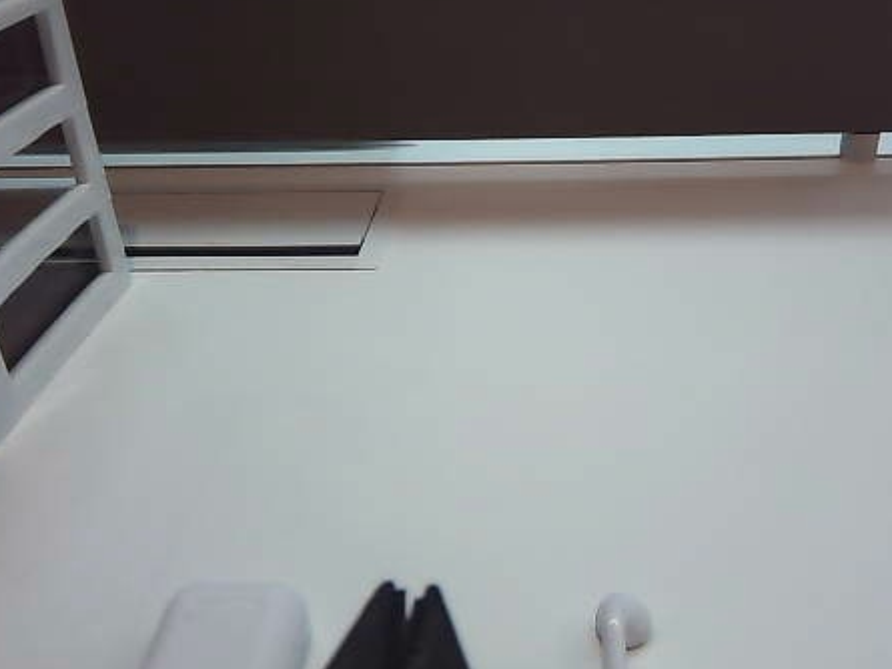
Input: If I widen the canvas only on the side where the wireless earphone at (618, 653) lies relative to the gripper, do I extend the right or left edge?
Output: Right.
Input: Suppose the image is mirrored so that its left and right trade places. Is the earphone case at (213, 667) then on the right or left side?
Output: Right.
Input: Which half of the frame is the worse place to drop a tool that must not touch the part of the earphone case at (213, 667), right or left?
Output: Left.
